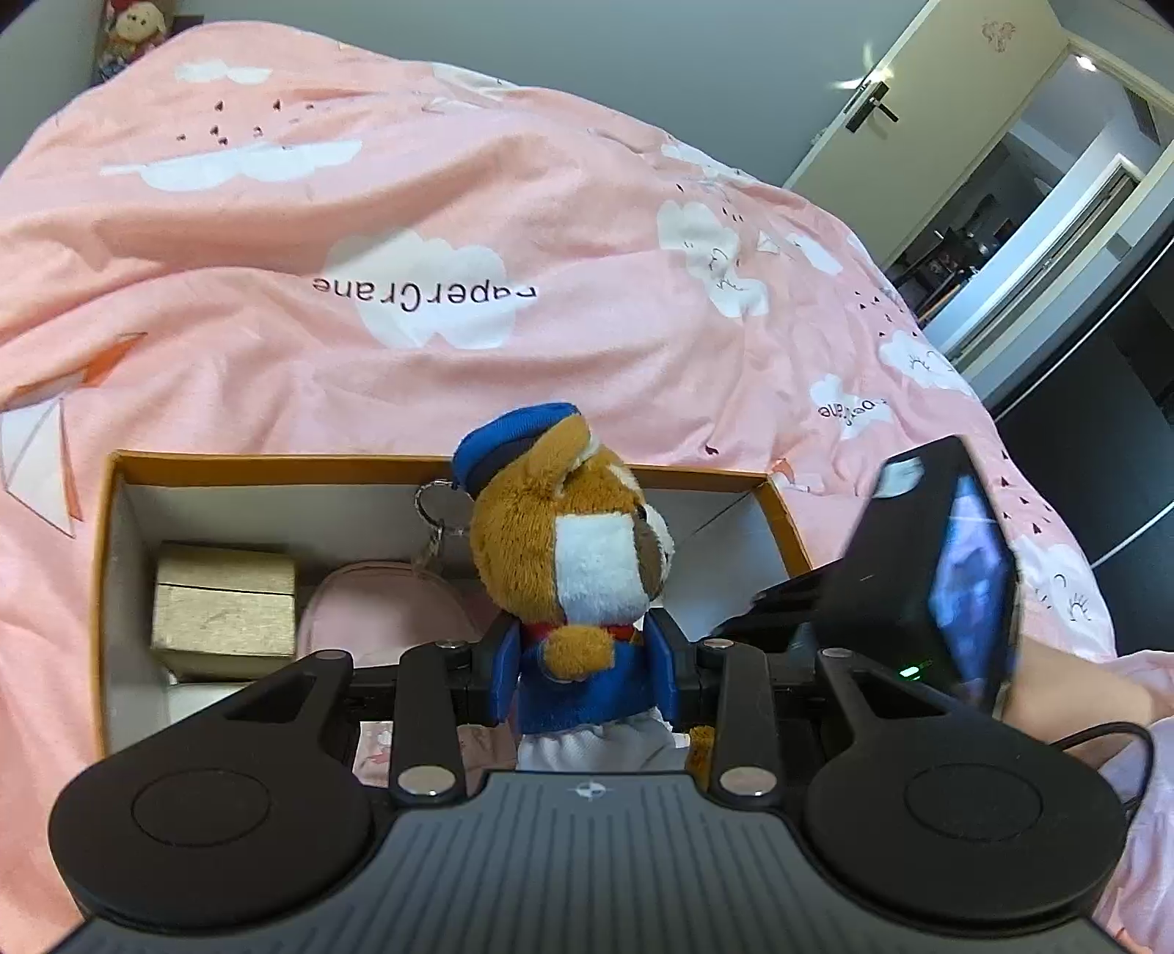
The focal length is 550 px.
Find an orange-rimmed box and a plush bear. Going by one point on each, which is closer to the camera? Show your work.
Orange-rimmed box: at (328, 511), depth ≈ 18.7 cm
Plush bear: at (572, 551), depth ≈ 13.3 cm
Depths: 13.3 < 18.7
Closer: plush bear
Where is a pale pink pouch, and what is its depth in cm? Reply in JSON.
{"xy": [373, 610], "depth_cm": 22.1}
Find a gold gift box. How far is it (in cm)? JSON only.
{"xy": [221, 604], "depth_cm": 16.7}
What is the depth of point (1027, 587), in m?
0.39
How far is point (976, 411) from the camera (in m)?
0.68
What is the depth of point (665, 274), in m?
0.48
